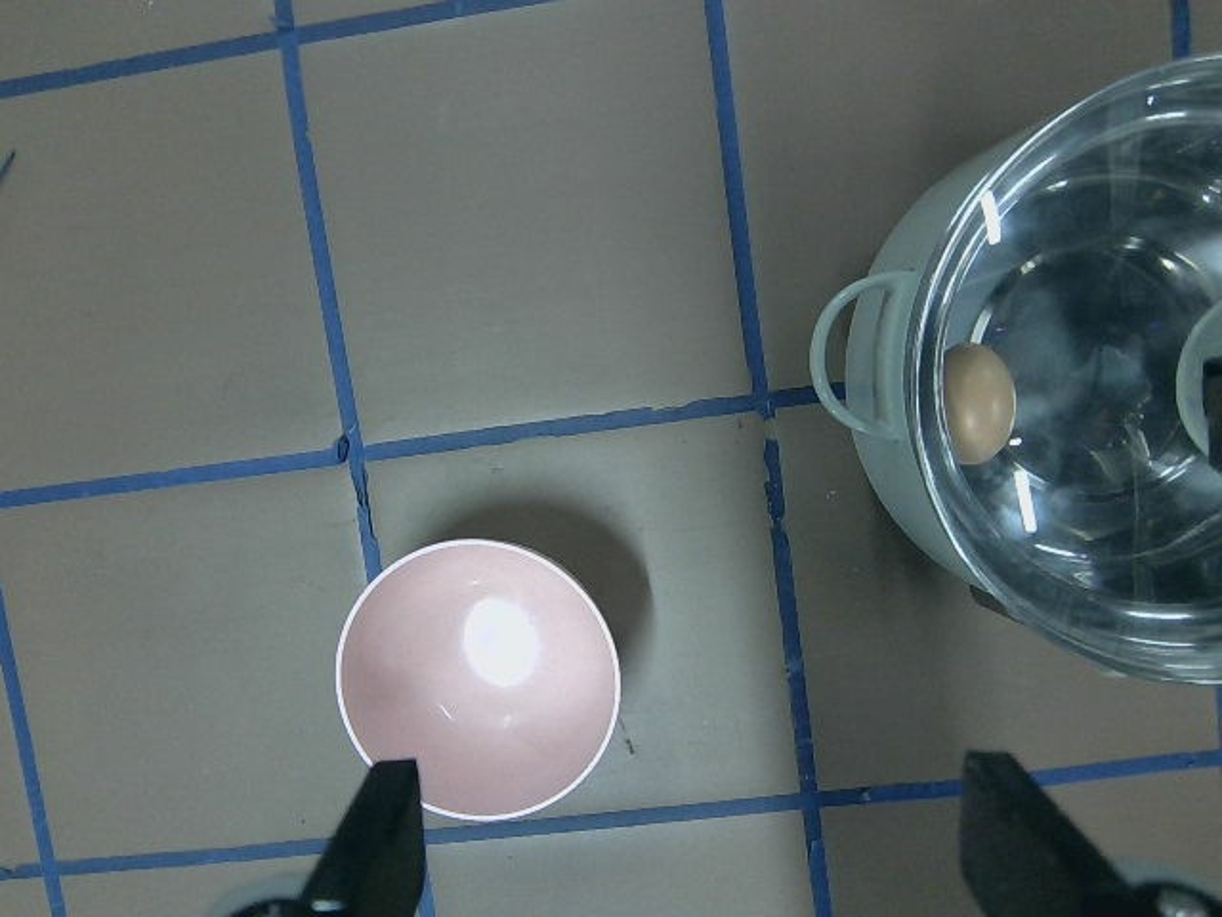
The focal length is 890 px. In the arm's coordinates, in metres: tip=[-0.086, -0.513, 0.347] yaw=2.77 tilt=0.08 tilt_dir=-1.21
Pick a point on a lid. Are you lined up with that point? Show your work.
Lid: at (1079, 258)
Spot straight below the gripper: (677, 528)
Gap right in the picture ≈ 0.205 m
Gap up in the picture ≈ 0.140 m
Picture right, in the arm's axes = (cos(yaw), sin(yaw)) = (cos(2.77), sin(2.77)) = (-0.932, 0.363)
Picture up, in the arm's axes = (-sin(yaw), cos(yaw)) = (-0.363, -0.932)
Move = gap right × picture right + gap up × picture up = 0.205 × (-0.932, 0.363) + 0.140 × (-0.363, -0.932) = (-0.242, -0.056) m
New position = tip + move = (-0.086, -0.513) + (-0.242, -0.056) = (-0.328, -0.569) m
Length of the move = √((-0.242)² + (-0.056)²) = 0.248 m
Lined up (within 0.02 m)? 0.248 ≥ 0.02, so no
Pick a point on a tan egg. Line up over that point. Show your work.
Tan egg: at (978, 383)
Spot straight below the gripper: (677, 528)
Gap right in the picture ≈ 0.143 m
Gap up in the picture ≈ 0.077 m
Picture right, in the arm's axes = (cos(yaw), sin(yaw)) = (cos(2.77), sin(2.77)) = (-0.932, 0.363)
Picture up, in the arm's axes = (-sin(yaw), cos(yaw)) = (-0.363, -0.932)
Move = gap right × picture right + gap up × picture up = 0.143 × (-0.932, 0.363) + 0.077 × (-0.363, -0.932) = (-0.161, -0.020) m
New position = tip + move = (-0.086, -0.513) + (-0.161, -0.020) = (-0.247, -0.533) m
Length of the move = √((-0.161)² + (-0.020)²) = 0.162 m
Already lined up (within 0.02 m)? 0.162 ≥ 0.02, so no
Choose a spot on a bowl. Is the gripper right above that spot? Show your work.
Bowl: at (478, 663)
Spot straight below the gripper: (677, 528)
Gap right in the picture ≈ -0.119 m
Gap up in the picture ≈ -0.077 m
Picture right, in the arm's axes = (cos(yaw), sin(yaw)) = (cos(2.77), sin(2.77)) = (-0.932, 0.363)
Picture up, in the arm's axes = (-sin(yaw), cos(yaw)) = (-0.363, -0.932)
Move = gap right × picture right + gap up × picture up = -0.119 × (-0.932, 0.363) + (-0.077) × (-0.363, -0.932) = (0.139, 0.029) m
New position = tip + move = (-0.086, -0.513) + (0.139, 0.029) = (0.053, -0.484) m
Length of the move = √(0.139² + 0.029²) = 0.142 m
Lined up (within 0.02 m)? 0.142 ≥ 0.02, so no
